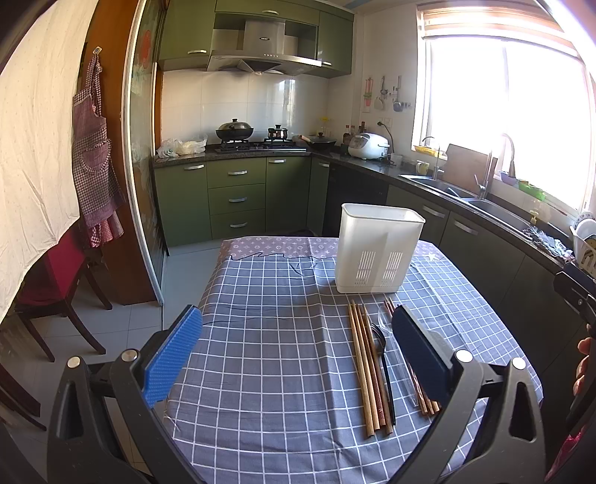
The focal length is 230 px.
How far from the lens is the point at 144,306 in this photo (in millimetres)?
1213

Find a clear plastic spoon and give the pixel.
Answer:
[387,324]

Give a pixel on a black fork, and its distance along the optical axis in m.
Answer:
(384, 357), 0.287 m

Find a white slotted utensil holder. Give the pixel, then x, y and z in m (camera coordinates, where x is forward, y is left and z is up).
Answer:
(378,250), at (0.371, -0.140, -0.010)

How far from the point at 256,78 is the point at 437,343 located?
2404 mm

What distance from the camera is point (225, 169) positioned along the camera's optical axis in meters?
1.600

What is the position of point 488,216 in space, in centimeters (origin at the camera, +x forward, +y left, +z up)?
(69.1, -79.4, 11.2)

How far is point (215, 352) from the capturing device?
28.7cm

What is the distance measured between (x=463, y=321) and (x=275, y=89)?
236.6cm

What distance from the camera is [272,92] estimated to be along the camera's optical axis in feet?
6.275

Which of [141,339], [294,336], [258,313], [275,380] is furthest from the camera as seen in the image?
[141,339]

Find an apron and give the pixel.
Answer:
(95,156)

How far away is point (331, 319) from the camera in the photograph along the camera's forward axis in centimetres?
36.1

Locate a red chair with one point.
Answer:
[56,283]

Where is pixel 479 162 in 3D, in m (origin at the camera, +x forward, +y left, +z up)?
(1.011, -1.135, 0.508)

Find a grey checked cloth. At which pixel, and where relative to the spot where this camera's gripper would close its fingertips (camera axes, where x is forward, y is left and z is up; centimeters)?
(268, 335), offset (19.7, 4.1, -10.4)

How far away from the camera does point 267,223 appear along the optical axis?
6.545 ft

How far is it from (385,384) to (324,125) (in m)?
2.487

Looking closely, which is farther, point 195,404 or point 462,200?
point 462,200

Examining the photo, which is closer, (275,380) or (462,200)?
(275,380)

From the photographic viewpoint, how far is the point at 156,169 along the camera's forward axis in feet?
4.481

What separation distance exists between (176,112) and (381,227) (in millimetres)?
2115

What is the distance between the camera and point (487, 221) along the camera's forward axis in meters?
0.667
